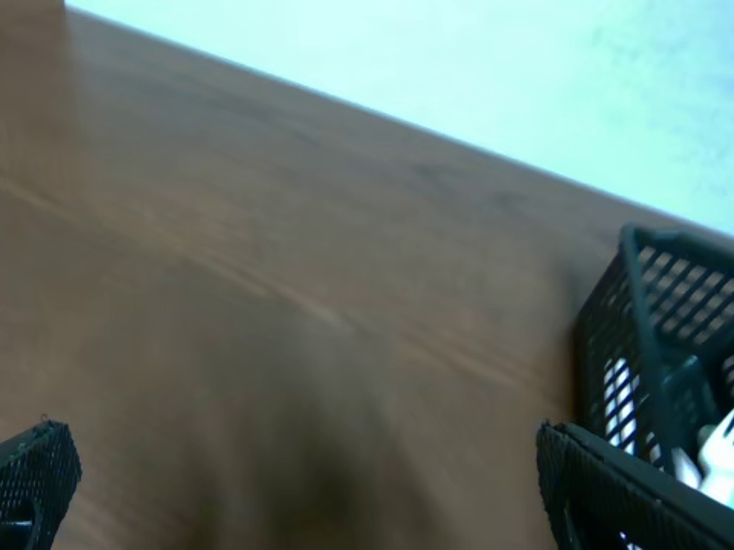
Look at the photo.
Operator: Would the hand remain short of the black basket located at x=681, y=330 following a 50 cm forward move along its axis?
a) Yes b) No
Robot: b)
Operator: Need the left-right offset of the black basket located at x=681, y=330 wrt the fingertips.
a) left by 29.1 cm b) right by 29.1 cm
Robot: b)
